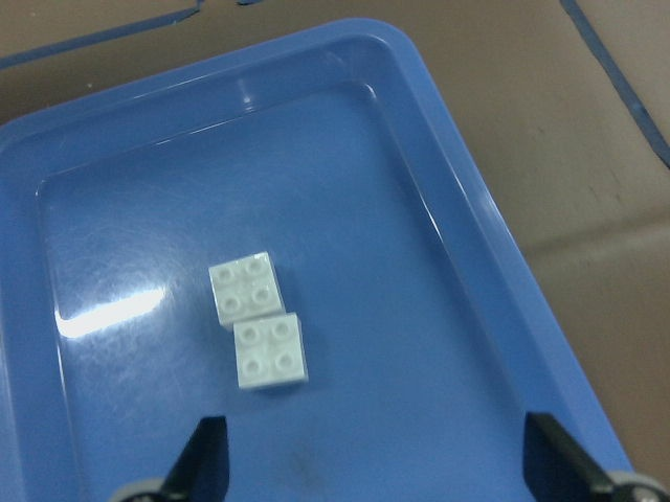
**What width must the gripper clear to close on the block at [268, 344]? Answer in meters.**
approximately 0.032 m

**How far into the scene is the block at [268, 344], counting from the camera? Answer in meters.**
approximately 0.238 m

